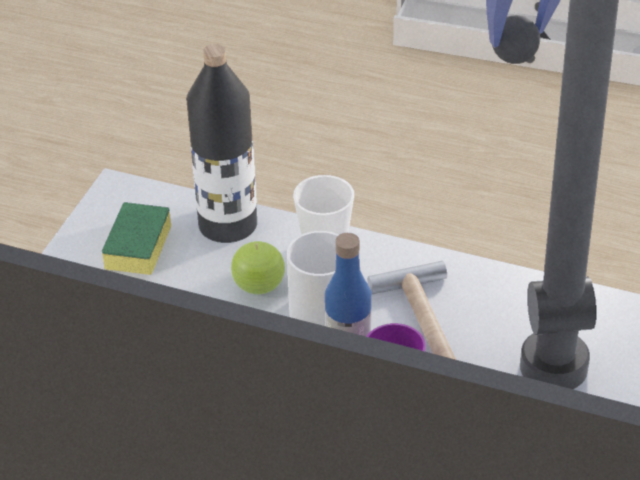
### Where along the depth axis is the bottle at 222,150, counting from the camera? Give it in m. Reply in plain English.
Its depth is about 2.12 metres.

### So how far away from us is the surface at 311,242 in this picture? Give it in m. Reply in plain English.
2.10 metres or so.

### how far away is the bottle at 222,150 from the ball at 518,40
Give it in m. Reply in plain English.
My estimate is 0.43 metres.

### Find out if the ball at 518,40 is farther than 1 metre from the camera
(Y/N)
Y.

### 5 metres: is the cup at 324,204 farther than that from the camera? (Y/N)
N.

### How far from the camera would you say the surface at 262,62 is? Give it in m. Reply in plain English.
About 4.11 metres from the camera.

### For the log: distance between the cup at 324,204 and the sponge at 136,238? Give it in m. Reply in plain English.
I'd say 0.27 metres.

